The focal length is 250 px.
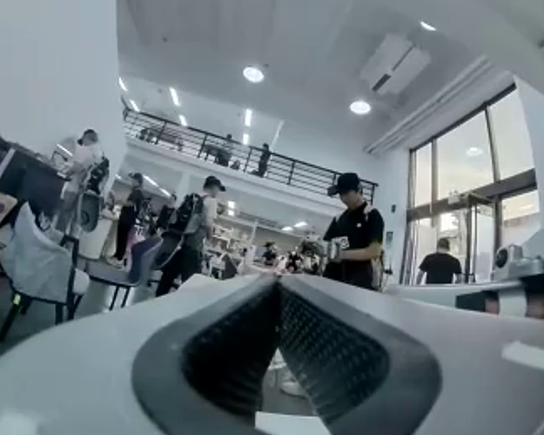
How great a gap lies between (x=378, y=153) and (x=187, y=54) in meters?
6.005

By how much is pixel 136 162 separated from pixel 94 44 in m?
3.976

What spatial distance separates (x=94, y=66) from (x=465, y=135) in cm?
662.5

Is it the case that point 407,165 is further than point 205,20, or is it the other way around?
point 407,165

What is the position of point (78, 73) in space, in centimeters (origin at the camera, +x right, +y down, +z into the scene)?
(-233.7, -156.7, 222.0)

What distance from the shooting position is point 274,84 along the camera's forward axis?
5991 mm

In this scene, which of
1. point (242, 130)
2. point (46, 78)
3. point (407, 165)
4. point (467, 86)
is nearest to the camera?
point (46, 78)

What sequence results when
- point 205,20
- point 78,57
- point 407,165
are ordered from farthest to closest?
point 407,165 → point 205,20 → point 78,57

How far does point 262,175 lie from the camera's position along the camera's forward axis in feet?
22.098

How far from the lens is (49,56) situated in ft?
5.437

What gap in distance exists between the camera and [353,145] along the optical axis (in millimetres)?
7020

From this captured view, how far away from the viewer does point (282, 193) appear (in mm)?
6516

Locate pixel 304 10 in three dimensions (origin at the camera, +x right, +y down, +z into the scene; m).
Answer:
(0.656, -3.950, 3.813)

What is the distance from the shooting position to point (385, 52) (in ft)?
13.236

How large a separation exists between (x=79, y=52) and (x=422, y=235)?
673.5cm

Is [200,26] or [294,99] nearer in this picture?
[200,26]

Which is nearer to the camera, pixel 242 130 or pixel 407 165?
pixel 407 165

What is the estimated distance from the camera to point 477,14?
0.929 meters

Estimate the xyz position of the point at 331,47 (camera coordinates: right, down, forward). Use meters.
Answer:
(1.308, -3.560, 4.500)

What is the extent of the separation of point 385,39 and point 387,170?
11.244 ft

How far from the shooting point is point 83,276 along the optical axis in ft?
4.616

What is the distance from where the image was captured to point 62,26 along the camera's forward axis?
5.217ft

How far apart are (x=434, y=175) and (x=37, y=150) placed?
22.951 ft
